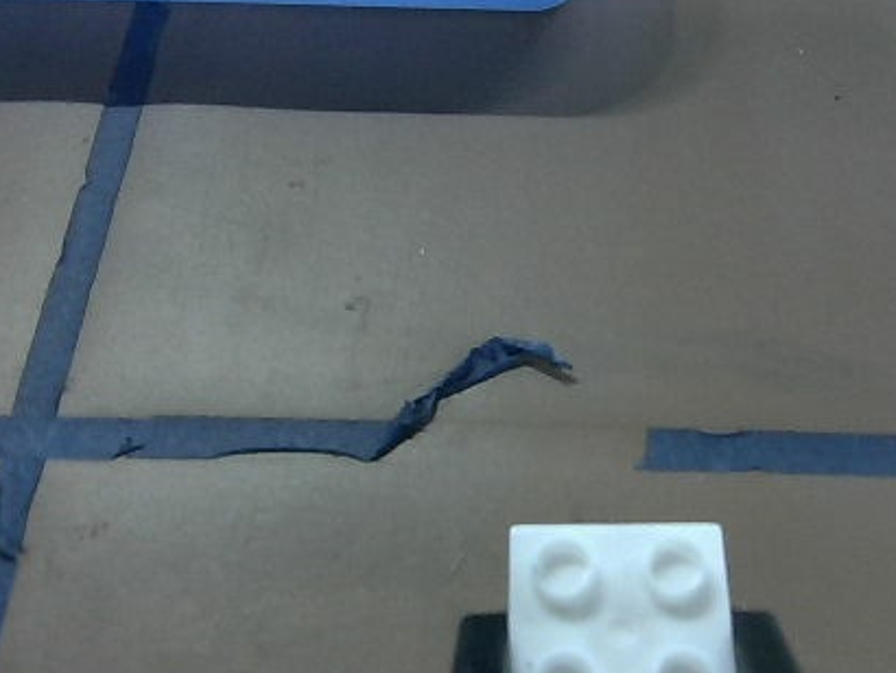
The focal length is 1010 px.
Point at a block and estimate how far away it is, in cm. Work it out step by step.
Pixel: (621, 667)
Edge pixels: (510, 648), (733, 648)
Size in pixels = 733 - 510 = 223 px
Actual size: about 3.1 cm
Distance = focal length * actual size / size in pixels = 1010 * 3.1 / 223 = 14.0 cm
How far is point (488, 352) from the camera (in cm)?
23.5
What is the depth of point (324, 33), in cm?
28.4
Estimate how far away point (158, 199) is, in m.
0.255
